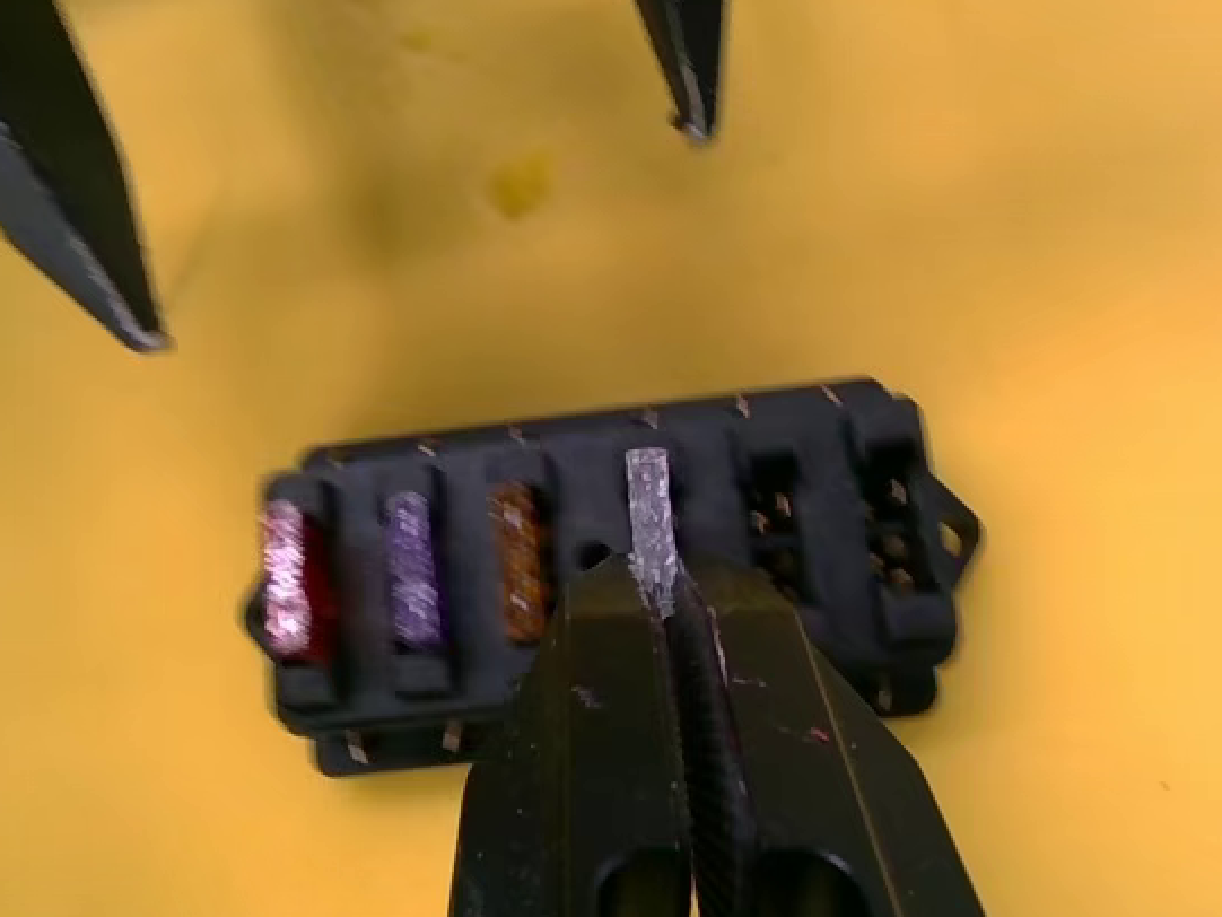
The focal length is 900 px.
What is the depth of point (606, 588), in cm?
9.1
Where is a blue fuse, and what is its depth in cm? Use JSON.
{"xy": [407, 509], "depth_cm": 11.4}
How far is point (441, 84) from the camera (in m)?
0.16
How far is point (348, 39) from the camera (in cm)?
16.1
